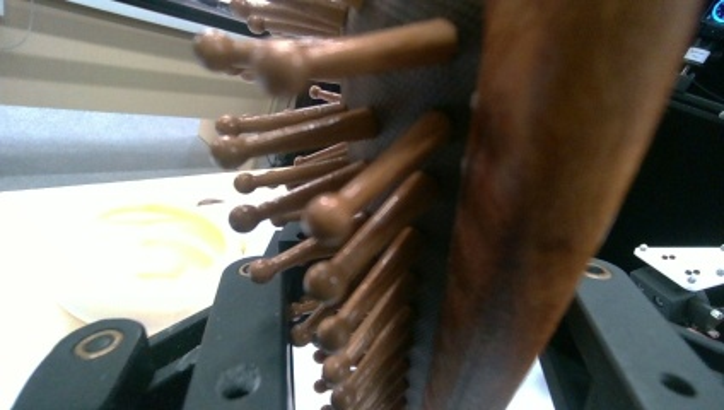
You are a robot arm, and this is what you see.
From the camera, how far is the spot at (x=706, y=144), in millimeters? No need to be exact. Use a full sentence.

Measured from the camera, the spot at (x=706, y=144) is 932 mm away.

What's the depth of the spot at (x=99, y=188) in this frame, in millimeters? No need to be exact. Use a full sentence.

The z-distance from the camera to the spot at (x=99, y=188) is 421 mm.

From this vantage point, how far off is the spot at (x=683, y=195), in millimeters? No need to be exact. Use a full sentence.

The distance between the lens and the spot at (x=683, y=195) is 977 mm.

am i right that the spot at (x=139, y=234) is further from camera than the spot at (x=87, y=140)
(Y/N)

N

What's the distance from my viewpoint to the spot at (x=29, y=180), in millimeters? No need to be exact. Use a full sentence.

In this image, the depth of the spot at (x=29, y=180) is roughly 1388 mm.

Find the real distance, not the image one, between the spot at (x=139, y=234) and the spot at (x=87, y=140). Measure in millimeters. No need to be exact. Use a full sentence.

The actual distance between the spot at (x=139, y=234) and the spot at (x=87, y=140) is close to 1617 mm.

Depth to the spot at (x=144, y=108), please. Measure in millimeters. No need to be exact. Use a full sentence.

In this image, the depth of the spot at (x=144, y=108) is roughly 1414 mm.

How far apart, point to point, are the spot at (x=144, y=108) and the spot at (x=29, y=180), in millimeters? No need to be exact. Use a full sentence.

The vector from the spot at (x=144, y=108) to the spot at (x=29, y=180) has a length of 502 mm.

